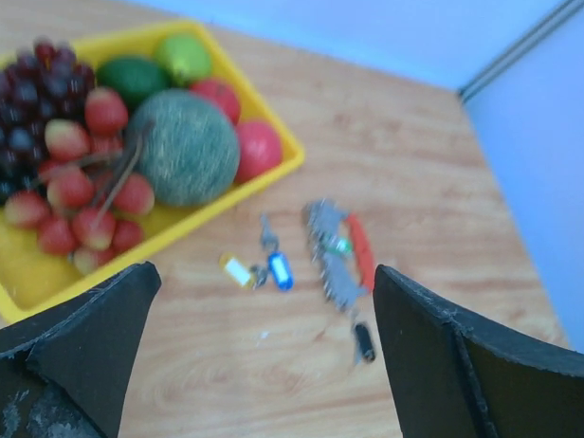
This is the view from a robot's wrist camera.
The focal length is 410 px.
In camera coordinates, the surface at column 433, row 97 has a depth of 90.1 centimeters.
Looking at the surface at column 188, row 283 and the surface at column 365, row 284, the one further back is the surface at column 365, row 284.
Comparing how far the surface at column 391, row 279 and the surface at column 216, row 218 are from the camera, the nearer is the surface at column 391, row 279.
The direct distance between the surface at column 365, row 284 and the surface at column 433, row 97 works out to 52.7 centimeters.
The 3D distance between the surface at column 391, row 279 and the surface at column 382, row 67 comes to 80.4 centimeters.
